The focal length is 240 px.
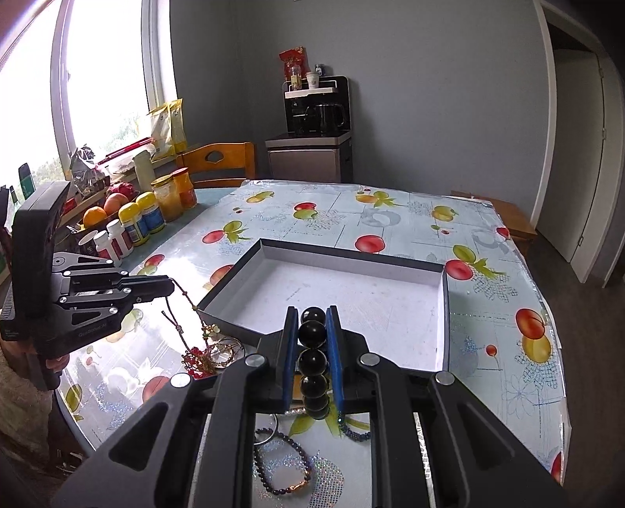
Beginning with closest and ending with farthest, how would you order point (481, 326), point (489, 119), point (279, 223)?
point (481, 326) < point (279, 223) < point (489, 119)

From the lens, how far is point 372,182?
57.12 inches

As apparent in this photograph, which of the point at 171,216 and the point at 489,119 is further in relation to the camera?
the point at 489,119

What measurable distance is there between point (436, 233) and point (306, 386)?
1.410ft

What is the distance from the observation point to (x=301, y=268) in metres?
0.383

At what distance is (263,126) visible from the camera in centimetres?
144.8

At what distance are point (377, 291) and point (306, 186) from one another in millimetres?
458

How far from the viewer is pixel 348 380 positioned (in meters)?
0.071

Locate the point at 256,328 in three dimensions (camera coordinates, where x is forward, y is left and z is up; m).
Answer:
(0.290, 0.070, -0.095)

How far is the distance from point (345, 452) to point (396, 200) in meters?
0.554

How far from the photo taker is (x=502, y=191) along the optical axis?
112.3cm

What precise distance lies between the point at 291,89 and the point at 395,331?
139.8 centimetres

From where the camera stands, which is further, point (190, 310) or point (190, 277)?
point (190, 277)

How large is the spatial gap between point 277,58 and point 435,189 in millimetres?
1295

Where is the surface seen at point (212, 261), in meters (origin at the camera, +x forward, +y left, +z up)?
(0.427, 0.188, -0.014)

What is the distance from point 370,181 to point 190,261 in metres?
1.276

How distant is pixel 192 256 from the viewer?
446mm

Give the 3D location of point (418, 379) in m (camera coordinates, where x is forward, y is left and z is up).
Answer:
(0.069, -0.036, -0.042)

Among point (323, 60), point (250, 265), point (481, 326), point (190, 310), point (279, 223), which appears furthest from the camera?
point (323, 60)

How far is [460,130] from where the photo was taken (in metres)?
1.050

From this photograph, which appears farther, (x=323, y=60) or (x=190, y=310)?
(x=323, y=60)

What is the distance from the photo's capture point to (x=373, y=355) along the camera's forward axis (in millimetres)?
79

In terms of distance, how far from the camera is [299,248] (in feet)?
1.233
